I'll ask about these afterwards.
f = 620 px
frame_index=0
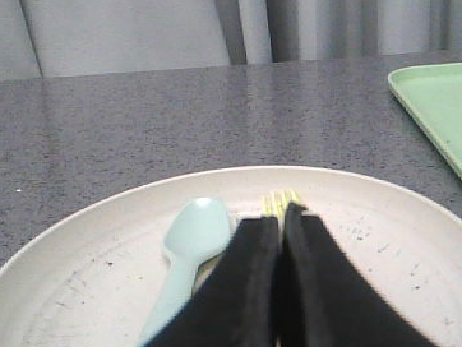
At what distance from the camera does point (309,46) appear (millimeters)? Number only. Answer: 645
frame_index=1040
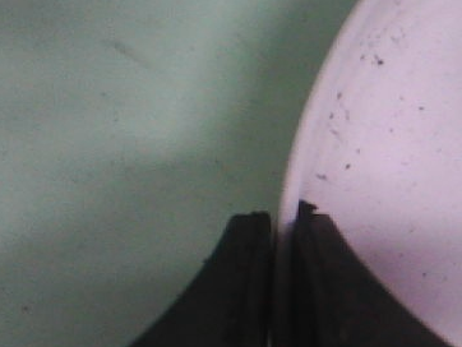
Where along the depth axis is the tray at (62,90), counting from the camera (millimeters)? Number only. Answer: 150
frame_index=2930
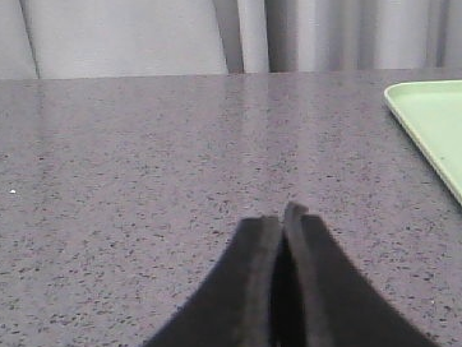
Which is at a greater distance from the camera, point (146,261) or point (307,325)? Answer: point (146,261)
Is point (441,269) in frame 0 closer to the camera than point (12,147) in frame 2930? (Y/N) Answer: Y.
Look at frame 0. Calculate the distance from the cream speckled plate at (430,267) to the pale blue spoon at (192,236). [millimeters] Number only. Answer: 113
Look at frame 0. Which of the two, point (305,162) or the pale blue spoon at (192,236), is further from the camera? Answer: point (305,162)
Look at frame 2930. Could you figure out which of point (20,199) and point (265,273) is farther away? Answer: point (20,199)
